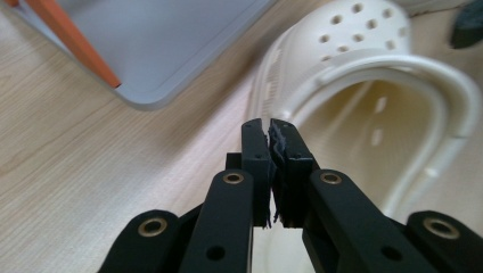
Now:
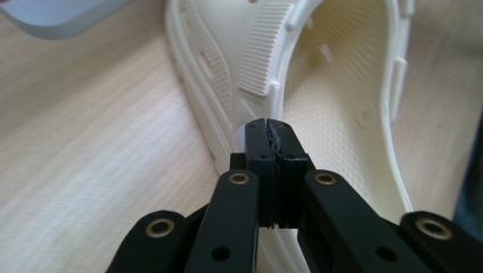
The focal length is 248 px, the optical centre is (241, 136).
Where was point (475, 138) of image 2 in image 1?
out of view
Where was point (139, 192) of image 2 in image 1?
hidden
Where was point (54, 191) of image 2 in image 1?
hidden
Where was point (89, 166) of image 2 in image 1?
hidden
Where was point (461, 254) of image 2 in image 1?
on the gripper
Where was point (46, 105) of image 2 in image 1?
[153, 169]
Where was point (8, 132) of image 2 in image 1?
[129, 195]
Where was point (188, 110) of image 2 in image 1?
hidden
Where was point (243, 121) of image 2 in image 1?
hidden
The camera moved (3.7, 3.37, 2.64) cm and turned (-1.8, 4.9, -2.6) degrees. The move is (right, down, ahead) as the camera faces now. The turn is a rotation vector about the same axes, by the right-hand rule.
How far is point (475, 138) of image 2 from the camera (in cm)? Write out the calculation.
Same point in image 1: out of view, so can't triangulate
Estimated depth ≈ 24.3 cm
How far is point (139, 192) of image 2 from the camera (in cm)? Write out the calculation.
Same point in image 1: hidden, so can't triangulate
Estimated depth ≈ 14.5 cm
